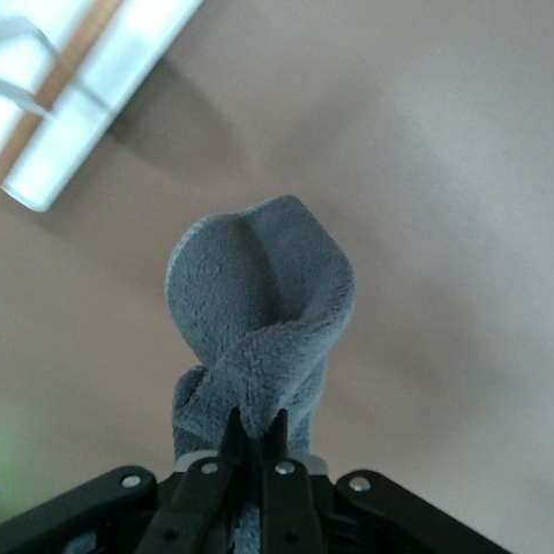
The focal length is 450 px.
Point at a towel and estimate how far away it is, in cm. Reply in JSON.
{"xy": [261, 282], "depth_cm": 18.1}
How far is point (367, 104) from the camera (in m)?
0.352
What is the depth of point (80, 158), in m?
0.351
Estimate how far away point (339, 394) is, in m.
0.533
